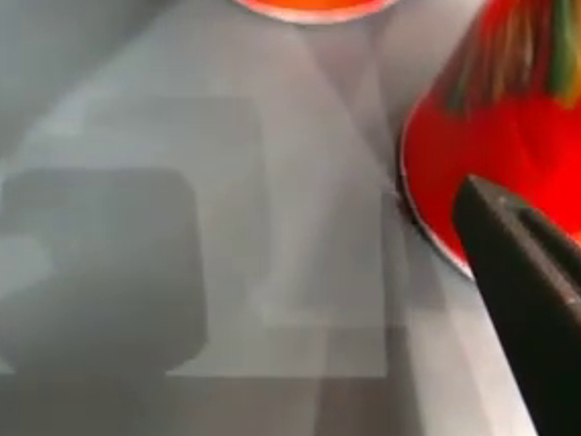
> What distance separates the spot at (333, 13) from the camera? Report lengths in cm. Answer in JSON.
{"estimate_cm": 17.5}
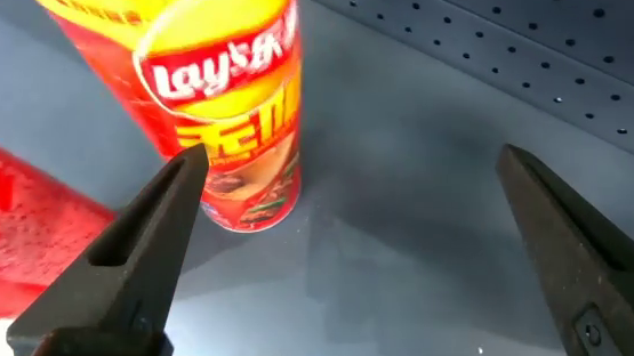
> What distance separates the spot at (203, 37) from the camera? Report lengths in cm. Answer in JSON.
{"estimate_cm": 8.5}
